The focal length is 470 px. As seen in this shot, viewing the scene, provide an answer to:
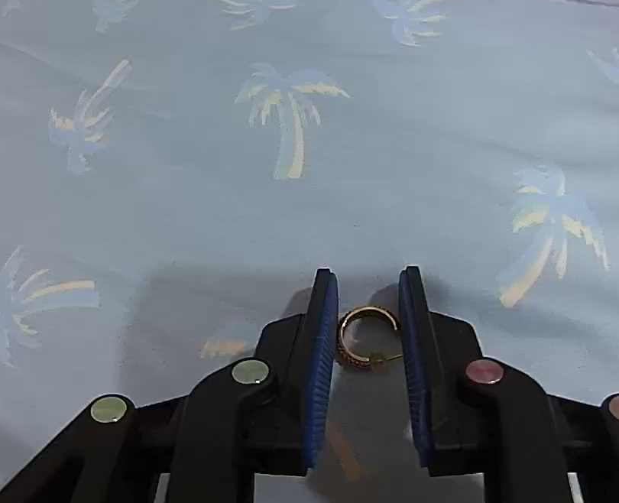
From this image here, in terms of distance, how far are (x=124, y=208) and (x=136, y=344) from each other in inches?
1.92

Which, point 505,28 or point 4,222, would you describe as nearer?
point 4,222

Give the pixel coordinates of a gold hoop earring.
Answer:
(361, 341)

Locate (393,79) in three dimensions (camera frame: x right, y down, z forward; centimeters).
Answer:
(3.2, -6.6, 17.1)

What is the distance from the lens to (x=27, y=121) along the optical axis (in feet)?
0.587

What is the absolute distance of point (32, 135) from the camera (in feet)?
0.571

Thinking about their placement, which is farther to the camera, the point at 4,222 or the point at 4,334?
the point at 4,222

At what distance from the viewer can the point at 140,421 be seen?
76mm

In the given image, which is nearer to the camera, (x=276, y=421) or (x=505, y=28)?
(x=276, y=421)

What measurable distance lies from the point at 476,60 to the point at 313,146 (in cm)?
8.1

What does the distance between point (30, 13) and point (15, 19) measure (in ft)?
0.037

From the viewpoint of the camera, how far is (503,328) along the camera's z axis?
0.404ft

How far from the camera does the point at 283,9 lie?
0.198 m

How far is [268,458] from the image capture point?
0.070 meters

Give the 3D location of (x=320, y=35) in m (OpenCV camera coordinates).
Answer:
(0.003, -0.092, 0.187)

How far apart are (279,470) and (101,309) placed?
0.293 ft

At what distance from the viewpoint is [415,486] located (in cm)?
10.7

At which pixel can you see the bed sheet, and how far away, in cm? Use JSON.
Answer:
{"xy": [183, 154], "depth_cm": 16.2}

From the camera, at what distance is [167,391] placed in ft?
0.406
